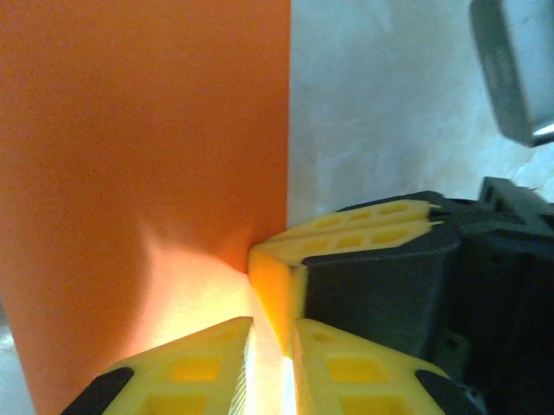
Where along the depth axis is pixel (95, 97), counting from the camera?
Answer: around 84 mm
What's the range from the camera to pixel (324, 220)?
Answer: around 133 mm
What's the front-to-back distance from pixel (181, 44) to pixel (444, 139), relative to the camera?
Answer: around 86 mm
